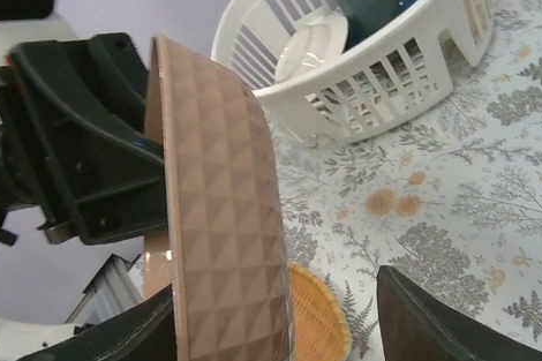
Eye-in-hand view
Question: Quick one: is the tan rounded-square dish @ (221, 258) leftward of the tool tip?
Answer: yes

